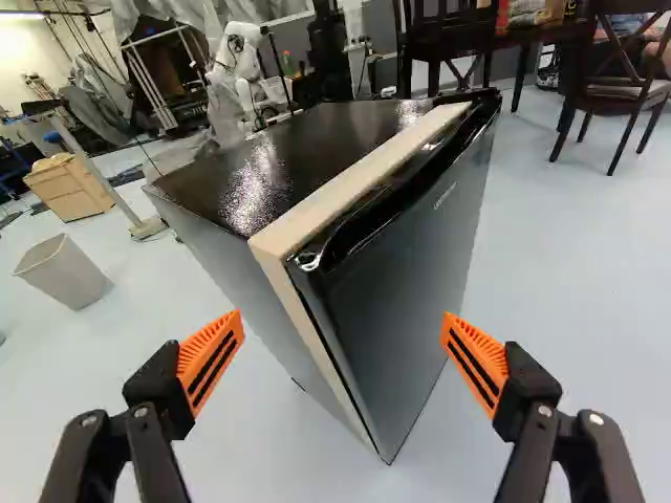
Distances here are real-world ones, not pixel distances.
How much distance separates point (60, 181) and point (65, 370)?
2.155m

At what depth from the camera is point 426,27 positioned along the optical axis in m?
1.645

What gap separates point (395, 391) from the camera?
48.0 cm

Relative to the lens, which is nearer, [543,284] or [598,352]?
[598,352]

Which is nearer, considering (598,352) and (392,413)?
(392,413)

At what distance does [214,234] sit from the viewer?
0.963ft

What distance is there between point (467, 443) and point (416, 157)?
78.1 centimetres

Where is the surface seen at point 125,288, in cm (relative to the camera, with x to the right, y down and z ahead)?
(-139.9, 17.1, 156.3)

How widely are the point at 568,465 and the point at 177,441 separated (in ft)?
3.700

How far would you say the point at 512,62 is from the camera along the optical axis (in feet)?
10.078

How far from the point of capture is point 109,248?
2.011 m

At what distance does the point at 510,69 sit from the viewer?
3.130m

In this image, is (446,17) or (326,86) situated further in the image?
(326,86)

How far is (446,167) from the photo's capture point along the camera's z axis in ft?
1.029

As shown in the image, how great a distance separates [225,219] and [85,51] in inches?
356.87

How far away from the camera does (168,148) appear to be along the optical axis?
415.7cm

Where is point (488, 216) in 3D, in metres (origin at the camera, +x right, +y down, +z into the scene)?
(0.804, -0.258, 1.419)

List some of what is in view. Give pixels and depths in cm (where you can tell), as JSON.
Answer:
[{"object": "grey side wall", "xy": [225, 274]}, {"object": "dark door", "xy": [414, 274], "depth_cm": 35.2}]
